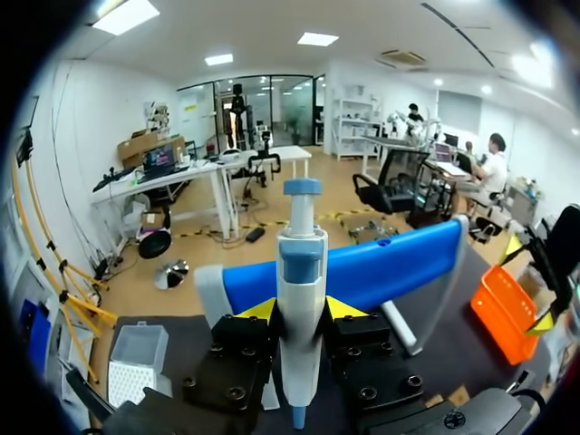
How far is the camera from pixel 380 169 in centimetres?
365.6

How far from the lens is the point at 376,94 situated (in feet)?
12.05

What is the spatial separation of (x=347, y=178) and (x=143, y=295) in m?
3.35

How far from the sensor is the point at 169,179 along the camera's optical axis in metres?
1.28

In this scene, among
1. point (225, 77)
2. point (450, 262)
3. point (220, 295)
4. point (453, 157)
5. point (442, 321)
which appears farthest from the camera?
point (225, 77)

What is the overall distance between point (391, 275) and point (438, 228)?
7.9 cm

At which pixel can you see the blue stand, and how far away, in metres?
[390, 263], 0.154 metres

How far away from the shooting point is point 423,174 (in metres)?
1.76

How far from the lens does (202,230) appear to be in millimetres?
1956

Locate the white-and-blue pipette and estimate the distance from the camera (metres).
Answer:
[301,255], 0.081 metres

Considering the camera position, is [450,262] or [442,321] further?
[442,321]

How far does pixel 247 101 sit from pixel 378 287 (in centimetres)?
566.0

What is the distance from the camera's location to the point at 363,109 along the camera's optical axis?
3.91m

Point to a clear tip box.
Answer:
(137,358)

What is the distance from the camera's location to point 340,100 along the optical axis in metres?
3.58

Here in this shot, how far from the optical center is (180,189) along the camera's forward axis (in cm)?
292.9

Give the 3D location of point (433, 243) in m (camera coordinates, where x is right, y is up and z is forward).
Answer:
(0.140, -0.017, 0.165)

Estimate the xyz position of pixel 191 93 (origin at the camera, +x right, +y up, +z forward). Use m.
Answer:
(-2.948, 3.643, 3.708)

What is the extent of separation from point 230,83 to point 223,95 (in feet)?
1.30

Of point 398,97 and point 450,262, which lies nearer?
point 450,262
